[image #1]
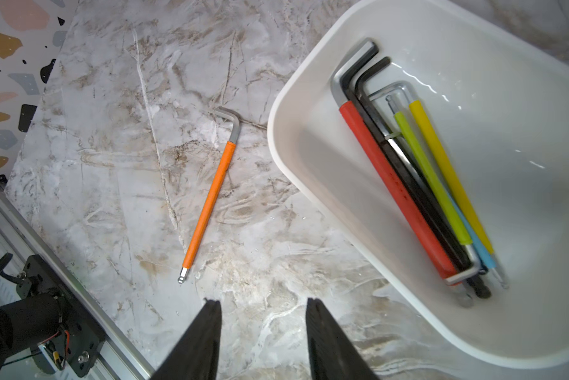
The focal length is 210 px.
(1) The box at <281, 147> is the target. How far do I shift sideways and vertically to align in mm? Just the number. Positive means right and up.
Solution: (+13, +33)
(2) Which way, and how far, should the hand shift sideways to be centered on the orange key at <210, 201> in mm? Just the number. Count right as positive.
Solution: -69
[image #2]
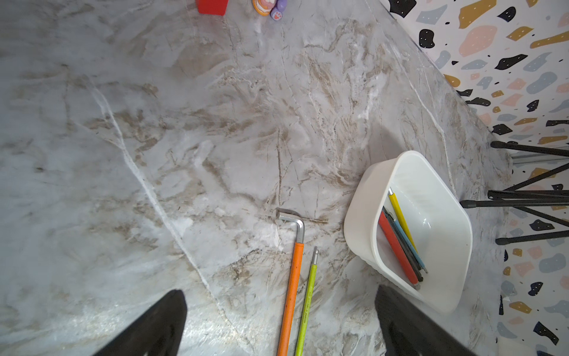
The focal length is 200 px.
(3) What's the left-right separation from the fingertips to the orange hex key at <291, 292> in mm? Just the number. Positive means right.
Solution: +13
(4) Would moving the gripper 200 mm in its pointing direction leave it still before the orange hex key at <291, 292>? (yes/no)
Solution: No.
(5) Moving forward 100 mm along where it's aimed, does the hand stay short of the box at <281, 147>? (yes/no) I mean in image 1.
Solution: Yes.
